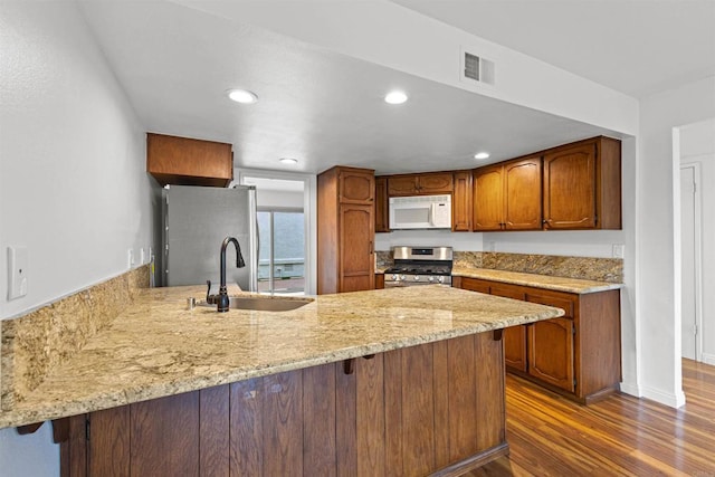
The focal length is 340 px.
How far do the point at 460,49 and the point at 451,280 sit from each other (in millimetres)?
2466

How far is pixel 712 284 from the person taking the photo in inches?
127

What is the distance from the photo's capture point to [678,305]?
8.14 feet

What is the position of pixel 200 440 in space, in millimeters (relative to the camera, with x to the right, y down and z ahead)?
(-546, 703, 1176)

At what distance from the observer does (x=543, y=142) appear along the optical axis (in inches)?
111

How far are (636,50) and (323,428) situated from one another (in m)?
2.55

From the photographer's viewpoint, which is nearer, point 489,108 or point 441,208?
point 489,108

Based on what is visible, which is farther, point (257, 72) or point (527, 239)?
point (527, 239)

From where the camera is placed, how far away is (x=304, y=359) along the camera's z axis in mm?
986

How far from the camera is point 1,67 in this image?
0.73 meters

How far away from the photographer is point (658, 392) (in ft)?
8.36

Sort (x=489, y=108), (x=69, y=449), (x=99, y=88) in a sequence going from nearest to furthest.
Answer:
(x=69, y=449) → (x=99, y=88) → (x=489, y=108)

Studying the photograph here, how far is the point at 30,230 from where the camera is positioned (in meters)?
0.83

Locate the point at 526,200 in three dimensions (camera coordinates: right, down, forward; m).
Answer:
(1.63, -0.37, 3.27)

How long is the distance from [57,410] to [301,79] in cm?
153

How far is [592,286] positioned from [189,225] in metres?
3.19

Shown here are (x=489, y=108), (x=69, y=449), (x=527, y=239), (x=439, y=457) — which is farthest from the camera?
(x=527, y=239)

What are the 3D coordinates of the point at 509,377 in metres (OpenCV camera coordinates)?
(1.38, 1.25, 3.06)

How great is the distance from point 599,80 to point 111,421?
317 cm

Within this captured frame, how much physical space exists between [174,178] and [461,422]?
273 cm

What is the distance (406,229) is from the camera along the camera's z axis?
4.29m

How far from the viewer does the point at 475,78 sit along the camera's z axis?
178cm
